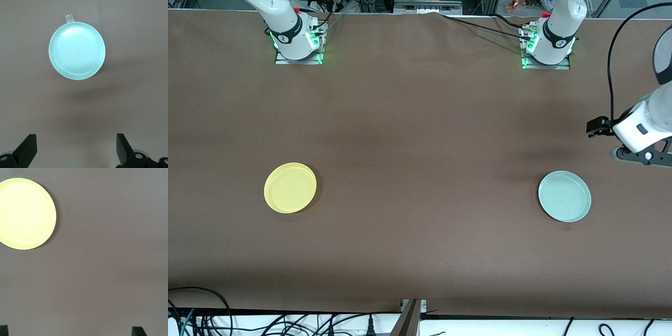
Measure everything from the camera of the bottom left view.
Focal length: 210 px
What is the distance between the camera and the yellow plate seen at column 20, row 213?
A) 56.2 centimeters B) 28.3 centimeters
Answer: A)
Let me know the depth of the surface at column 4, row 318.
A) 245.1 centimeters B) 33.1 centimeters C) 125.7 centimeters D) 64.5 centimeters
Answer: D)
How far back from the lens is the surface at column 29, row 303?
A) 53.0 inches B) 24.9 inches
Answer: B)
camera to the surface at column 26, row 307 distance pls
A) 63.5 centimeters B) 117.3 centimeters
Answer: A)
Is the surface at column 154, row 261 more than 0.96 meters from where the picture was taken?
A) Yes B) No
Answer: B)
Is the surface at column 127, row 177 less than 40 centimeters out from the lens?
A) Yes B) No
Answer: B)
